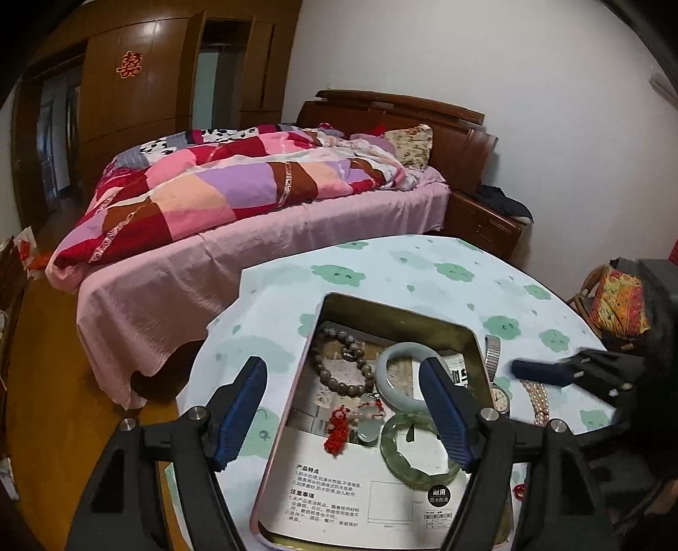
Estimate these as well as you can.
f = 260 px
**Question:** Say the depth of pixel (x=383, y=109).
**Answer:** Pixel (x=383, y=109) is at a depth of 1.80 m.

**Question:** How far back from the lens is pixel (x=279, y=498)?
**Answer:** The z-distance from the camera to pixel (x=279, y=498) is 0.12 m.

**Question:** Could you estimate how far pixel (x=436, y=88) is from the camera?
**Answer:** Seen from the camera, pixel (x=436, y=88) lies at a depth of 1.53 m.

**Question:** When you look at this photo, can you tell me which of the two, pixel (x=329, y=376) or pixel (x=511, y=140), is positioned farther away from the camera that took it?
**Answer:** Depth comparison of pixel (x=329, y=376) and pixel (x=511, y=140): the farther is pixel (x=511, y=140).

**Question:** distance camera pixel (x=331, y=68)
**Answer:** Pixel (x=331, y=68) is at a depth of 2.09 m.

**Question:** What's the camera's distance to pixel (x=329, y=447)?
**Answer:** Pixel (x=329, y=447) has a depth from the camera of 0.16 m.

